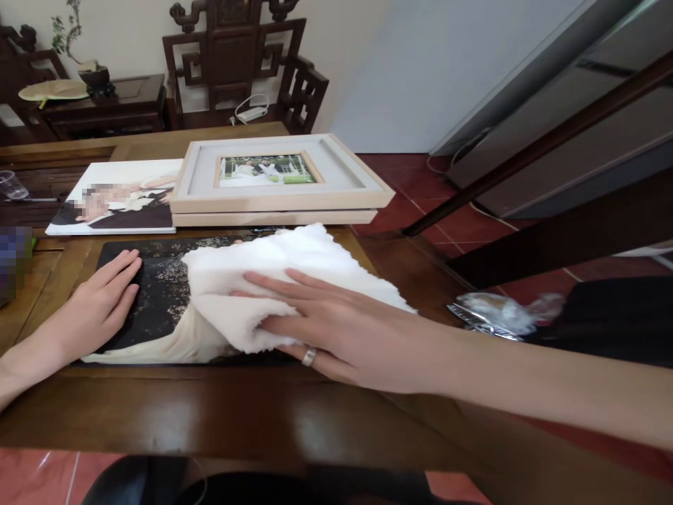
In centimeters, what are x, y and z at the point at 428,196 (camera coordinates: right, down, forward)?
(47.4, -44.4, 194.0)

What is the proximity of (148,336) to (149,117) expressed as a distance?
3.426ft

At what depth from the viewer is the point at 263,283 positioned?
22.4cm

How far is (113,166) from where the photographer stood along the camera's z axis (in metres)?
0.302

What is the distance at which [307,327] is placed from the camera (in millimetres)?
166

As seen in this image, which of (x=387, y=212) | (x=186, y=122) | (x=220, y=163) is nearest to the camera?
(x=220, y=163)

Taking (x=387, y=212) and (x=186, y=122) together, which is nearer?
(x=186, y=122)

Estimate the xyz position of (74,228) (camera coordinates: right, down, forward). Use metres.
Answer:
(-0.341, -0.052, 0.197)

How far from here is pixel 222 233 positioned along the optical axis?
11.87 inches

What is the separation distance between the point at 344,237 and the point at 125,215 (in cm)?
32.3

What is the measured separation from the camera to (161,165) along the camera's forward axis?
349 mm

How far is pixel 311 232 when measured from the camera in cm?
26.8

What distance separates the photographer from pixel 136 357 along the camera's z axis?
0.149m

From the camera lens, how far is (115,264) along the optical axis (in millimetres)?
175

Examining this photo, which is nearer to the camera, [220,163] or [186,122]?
[220,163]

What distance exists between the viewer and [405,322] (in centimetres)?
18.8

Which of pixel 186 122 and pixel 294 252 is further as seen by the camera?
pixel 186 122

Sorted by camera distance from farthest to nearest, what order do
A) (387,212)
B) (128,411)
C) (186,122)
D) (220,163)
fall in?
(387,212)
(186,122)
(220,163)
(128,411)

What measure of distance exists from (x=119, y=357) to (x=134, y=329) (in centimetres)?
3.5

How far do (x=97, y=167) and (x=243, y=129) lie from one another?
391 millimetres

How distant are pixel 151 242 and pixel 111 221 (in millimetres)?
92

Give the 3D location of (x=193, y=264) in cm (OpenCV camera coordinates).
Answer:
(-13.2, 1.7, 20.9)

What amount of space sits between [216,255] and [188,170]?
210 millimetres
